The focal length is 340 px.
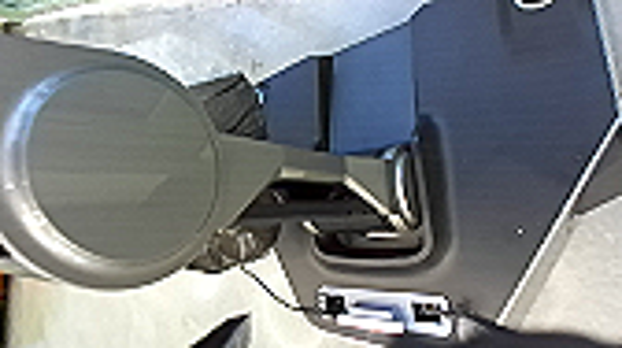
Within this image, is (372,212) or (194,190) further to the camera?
(372,212)

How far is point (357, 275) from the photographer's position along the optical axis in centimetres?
53.7

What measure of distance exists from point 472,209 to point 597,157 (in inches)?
5.50

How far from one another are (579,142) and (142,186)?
1.430 feet

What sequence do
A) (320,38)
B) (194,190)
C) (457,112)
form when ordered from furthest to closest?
1. (320,38)
2. (457,112)
3. (194,190)

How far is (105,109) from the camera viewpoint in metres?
0.19

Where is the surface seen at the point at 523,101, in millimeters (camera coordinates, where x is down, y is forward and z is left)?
(-89, 413, -263)

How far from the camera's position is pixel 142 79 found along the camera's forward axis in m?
0.21

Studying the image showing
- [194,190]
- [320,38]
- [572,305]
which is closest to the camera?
[194,190]

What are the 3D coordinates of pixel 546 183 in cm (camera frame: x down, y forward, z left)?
(1.1, 38.7, -27.2)

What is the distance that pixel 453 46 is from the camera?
47.5cm

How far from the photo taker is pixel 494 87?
43.7cm

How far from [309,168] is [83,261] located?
20.8cm

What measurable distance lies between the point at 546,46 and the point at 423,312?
1.227ft

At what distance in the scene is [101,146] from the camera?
0.19 m

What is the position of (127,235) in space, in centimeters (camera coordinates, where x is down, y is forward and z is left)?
(3.5, 19.3, 10.5)

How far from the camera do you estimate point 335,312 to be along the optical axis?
0.56m

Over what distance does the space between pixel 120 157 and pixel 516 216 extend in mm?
420

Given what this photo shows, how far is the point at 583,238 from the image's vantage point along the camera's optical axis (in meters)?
0.61

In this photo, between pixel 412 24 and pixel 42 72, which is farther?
pixel 412 24

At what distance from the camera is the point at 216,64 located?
1.19m

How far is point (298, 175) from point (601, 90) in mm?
343

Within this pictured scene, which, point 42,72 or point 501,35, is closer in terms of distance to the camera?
point 42,72
